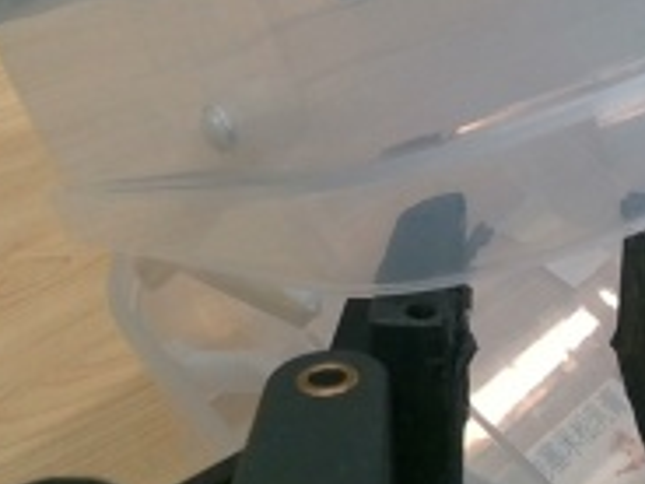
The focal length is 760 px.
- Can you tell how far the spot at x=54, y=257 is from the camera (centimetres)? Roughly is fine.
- The camera sees the spot at x=54, y=257 at a depth of 35 centimetres.
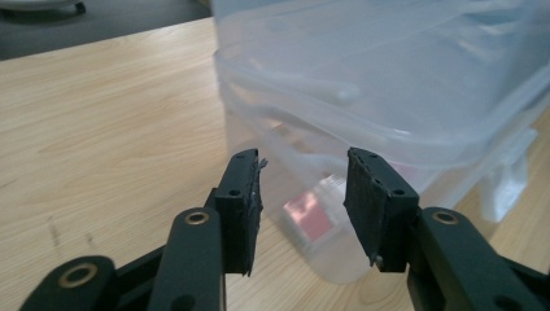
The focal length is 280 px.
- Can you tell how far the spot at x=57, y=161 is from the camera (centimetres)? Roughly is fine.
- The camera sees the spot at x=57, y=161 at a depth of 27 centimetres.
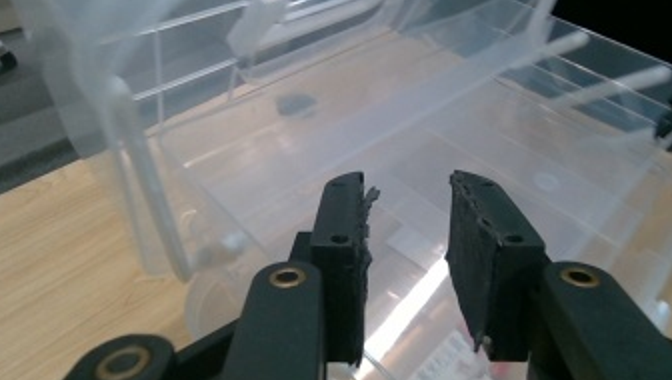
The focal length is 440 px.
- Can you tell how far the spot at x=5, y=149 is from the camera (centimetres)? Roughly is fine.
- The camera sees the spot at x=5, y=149 at a depth of 134 centimetres.
